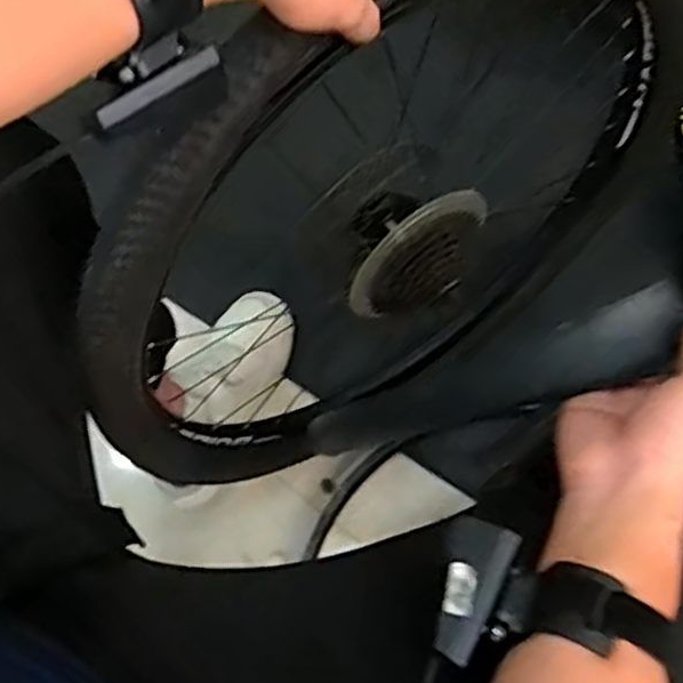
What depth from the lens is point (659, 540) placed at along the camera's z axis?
376 mm

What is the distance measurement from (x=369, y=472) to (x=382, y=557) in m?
0.501

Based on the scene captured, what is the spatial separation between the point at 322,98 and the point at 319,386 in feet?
1.162

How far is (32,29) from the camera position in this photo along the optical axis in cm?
28.1

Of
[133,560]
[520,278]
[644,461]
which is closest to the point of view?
[644,461]

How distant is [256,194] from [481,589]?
692mm

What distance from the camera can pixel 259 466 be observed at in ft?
2.822

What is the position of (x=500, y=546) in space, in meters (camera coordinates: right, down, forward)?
(0.076, 0.098, 0.388)

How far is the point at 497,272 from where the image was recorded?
3.114ft

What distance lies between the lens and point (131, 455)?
71.9 centimetres

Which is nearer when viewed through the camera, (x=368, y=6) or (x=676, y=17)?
(x=368, y=6)

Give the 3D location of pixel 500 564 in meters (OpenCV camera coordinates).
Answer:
(0.075, 0.105, 0.382)

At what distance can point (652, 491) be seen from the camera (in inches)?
15.23

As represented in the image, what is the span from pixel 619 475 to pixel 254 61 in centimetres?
29.3

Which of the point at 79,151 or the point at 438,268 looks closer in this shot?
the point at 79,151

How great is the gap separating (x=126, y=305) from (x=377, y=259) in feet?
0.812

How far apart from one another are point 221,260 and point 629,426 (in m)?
0.679

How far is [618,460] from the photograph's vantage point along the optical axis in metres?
0.406

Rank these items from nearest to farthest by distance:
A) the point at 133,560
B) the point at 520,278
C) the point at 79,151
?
1. the point at 133,560
2. the point at 79,151
3. the point at 520,278

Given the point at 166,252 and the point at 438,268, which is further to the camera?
the point at 438,268

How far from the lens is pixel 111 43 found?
31.2cm

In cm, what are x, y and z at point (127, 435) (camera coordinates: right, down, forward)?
(-18.9, 8.3, 68.7)

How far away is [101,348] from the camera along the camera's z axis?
1.727 ft
